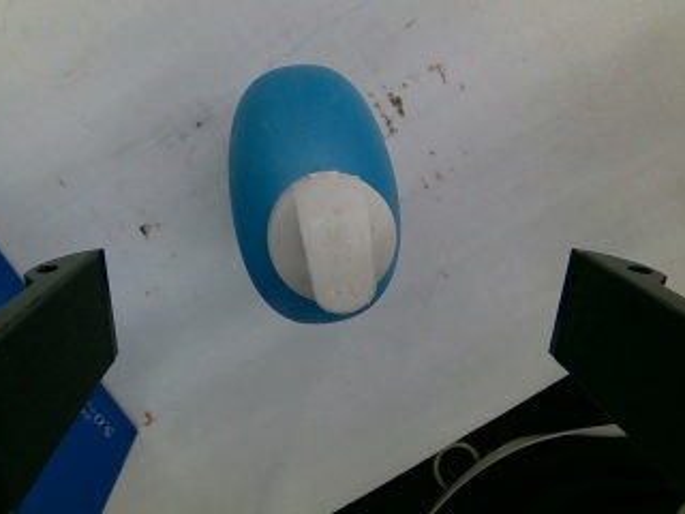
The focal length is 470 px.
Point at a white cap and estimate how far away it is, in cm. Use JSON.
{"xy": [332, 232], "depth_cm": 10.8}
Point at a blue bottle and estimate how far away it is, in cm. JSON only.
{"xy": [315, 195], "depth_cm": 11.4}
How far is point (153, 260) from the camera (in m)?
0.305
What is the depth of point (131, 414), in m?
0.326
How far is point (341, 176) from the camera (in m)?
0.120
